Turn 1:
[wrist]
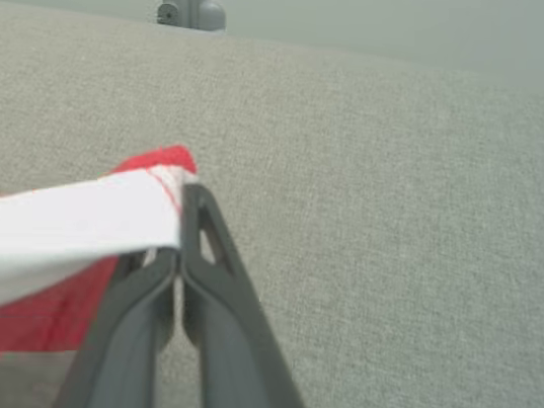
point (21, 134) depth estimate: 28.3 cm
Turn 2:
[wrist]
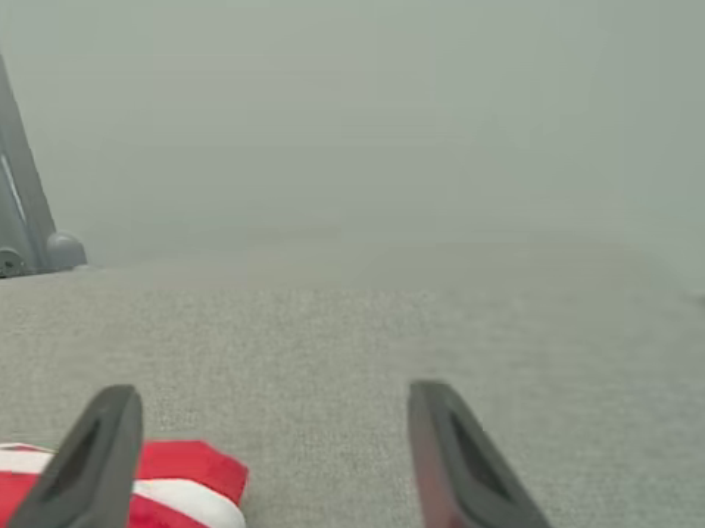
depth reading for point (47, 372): 36.3 cm
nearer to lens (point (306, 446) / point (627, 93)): Point (306, 446)
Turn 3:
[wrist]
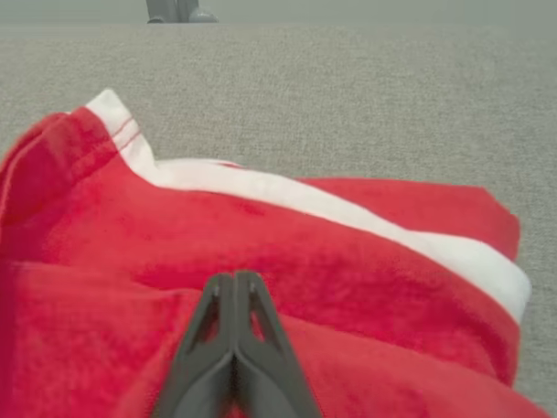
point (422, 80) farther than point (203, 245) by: 11.1 cm
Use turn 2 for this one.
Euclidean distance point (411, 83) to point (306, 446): 48.1 cm
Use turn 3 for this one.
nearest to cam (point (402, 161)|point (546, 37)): Point (402, 161)
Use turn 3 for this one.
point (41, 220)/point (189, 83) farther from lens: Point (189, 83)
